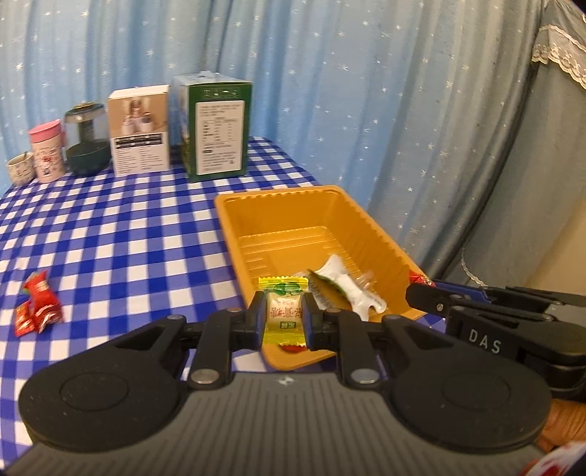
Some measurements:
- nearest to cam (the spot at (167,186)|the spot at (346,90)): The spot at (167,186).
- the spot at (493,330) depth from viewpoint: 8.8 cm.
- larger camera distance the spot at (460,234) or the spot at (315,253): The spot at (460,234).
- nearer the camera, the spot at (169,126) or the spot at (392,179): The spot at (169,126).
